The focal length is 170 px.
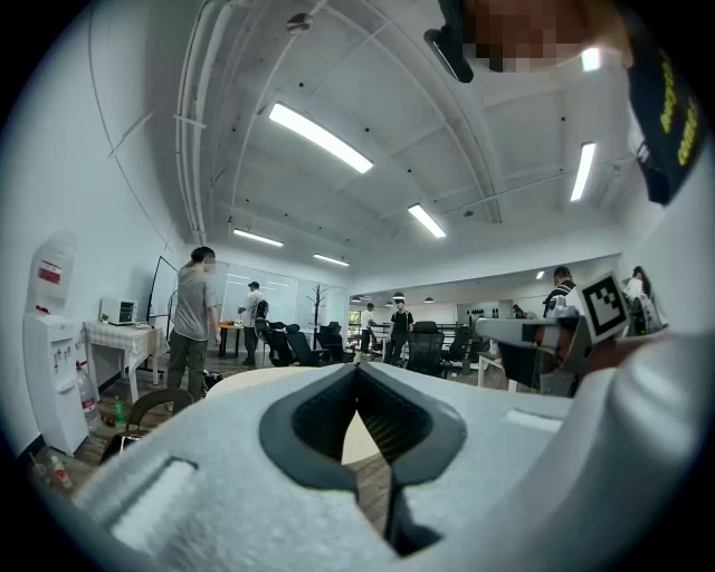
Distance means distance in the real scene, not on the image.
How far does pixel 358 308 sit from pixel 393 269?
2013 mm

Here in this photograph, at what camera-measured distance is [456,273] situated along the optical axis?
417.6 cm

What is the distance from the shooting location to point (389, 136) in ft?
6.706

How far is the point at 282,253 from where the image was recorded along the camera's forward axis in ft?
17.064

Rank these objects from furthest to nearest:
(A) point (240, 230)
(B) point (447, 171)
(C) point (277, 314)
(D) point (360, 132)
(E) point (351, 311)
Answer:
(E) point (351, 311)
(C) point (277, 314)
(A) point (240, 230)
(B) point (447, 171)
(D) point (360, 132)

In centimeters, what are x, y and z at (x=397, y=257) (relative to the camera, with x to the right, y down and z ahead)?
(132.7, -86.7, 557.9)

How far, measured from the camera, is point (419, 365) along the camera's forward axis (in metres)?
2.114

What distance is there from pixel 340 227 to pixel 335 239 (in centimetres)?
58.5

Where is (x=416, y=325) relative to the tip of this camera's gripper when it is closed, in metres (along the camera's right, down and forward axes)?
(0.831, 0.561, 2.208)

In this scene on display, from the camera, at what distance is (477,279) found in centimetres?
383.7

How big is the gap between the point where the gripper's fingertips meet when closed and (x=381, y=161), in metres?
3.276

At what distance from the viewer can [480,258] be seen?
12.312ft

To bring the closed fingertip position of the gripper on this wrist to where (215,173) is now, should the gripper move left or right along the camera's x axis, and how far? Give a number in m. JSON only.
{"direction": "left", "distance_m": 2.785}

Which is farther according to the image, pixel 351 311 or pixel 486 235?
pixel 351 311

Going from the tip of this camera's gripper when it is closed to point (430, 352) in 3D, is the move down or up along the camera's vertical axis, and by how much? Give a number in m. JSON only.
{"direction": "down", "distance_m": 0.881}

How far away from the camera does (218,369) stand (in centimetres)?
238.8

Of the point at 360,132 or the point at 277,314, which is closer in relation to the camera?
the point at 360,132

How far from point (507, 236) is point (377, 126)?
3.836 metres

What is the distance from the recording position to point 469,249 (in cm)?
398.9

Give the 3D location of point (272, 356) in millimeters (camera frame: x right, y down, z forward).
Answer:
(-1469, 1268, 2577)

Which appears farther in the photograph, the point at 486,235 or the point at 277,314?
the point at 277,314

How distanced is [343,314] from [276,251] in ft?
10.796

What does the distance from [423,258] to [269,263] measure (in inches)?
187.16

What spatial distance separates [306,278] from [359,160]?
4.587m

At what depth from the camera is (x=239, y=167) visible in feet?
5.747

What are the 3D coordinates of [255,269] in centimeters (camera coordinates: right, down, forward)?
(-306.3, -39.8, 458.8)

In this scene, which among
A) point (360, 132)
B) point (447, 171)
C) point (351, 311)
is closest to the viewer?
point (360, 132)
